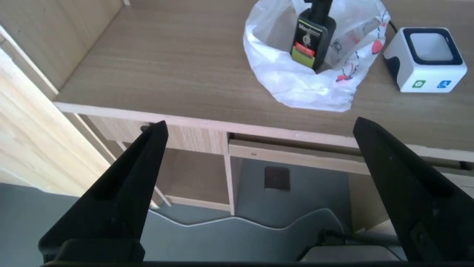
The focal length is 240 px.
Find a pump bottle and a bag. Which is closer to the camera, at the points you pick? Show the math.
Pump bottle: at (312, 37), depth ≈ 43.1 cm
Bag: at (297, 75), depth ≈ 38.3 cm
Compare the depths: 38.3 < 43.1
Closer: bag
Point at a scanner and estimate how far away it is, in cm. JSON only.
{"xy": [426, 60], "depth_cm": 42.7}
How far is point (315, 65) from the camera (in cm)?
47.3
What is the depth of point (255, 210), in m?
1.06
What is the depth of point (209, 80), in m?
0.47
